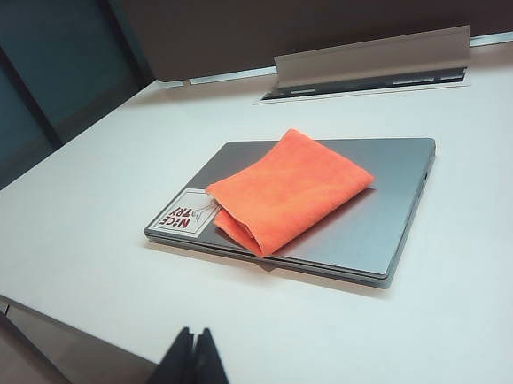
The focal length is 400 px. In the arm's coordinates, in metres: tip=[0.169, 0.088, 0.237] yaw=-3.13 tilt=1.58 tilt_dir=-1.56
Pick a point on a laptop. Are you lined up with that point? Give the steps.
Laptop: at (354, 245)
Spot straight below the gripper: below the image
Offset right in the image ≈ 0.063 m
Offset up in the image ≈ 0.249 m
Image right, in the arm's axes = (cos(yaw), sin(yaw)) = (cos(-3.13), sin(-3.13)) = (-1.000, -0.012)
Image up, in the arm's axes = (-sin(yaw), cos(yaw)) = (0.012, -1.000)
Move = offset right × image right + offset up × image up = 0.063 × (-1.000, -0.012) + 0.249 × (0.012, -1.000) = (-0.060, -0.250) m
Target = tip + move = (0.169, 0.088) + (-0.060, -0.250) = (0.109, -0.162) m
Length of the move = √((-0.060)² + (-0.250)²) = 0.257 m
Lined up (within 0.02 m)? 0.257 ≥ 0.02, so no
